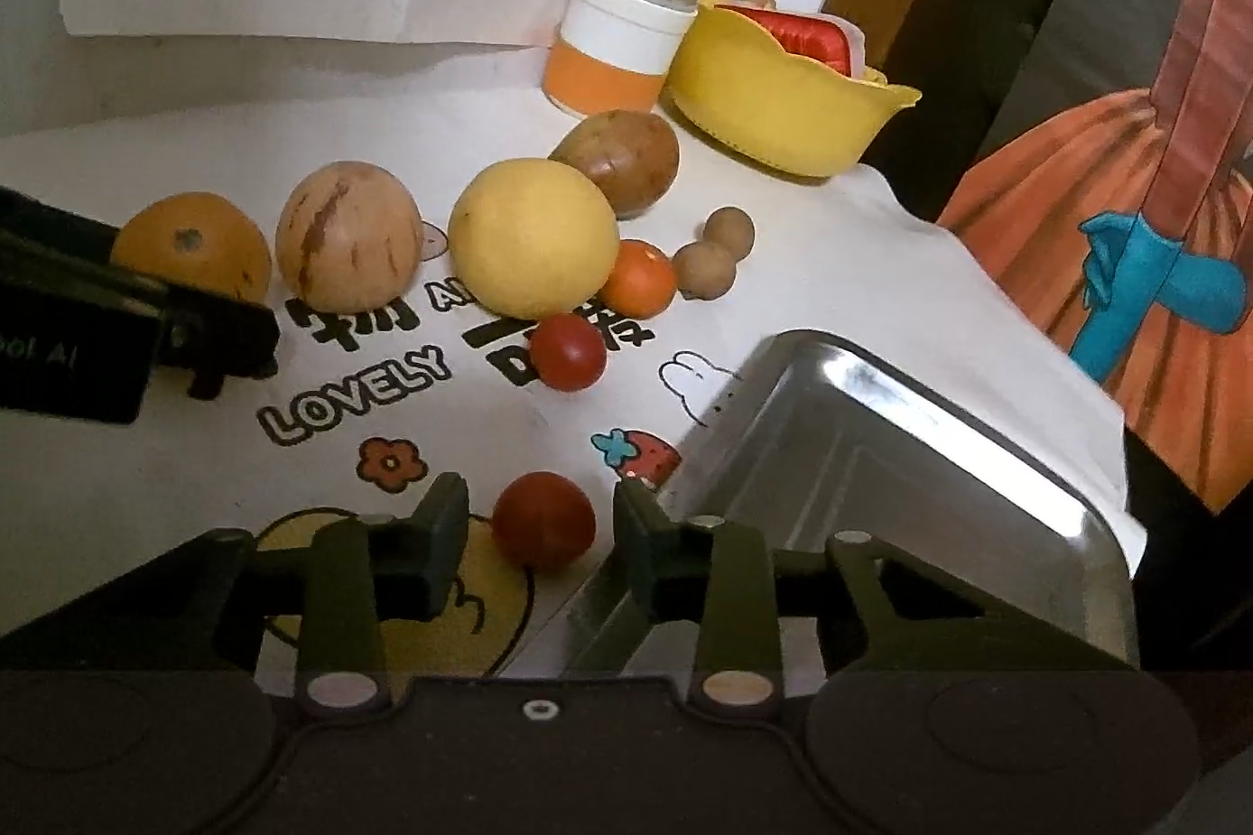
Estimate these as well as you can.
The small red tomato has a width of 2.5 centimetres.
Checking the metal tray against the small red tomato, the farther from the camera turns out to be the metal tray.
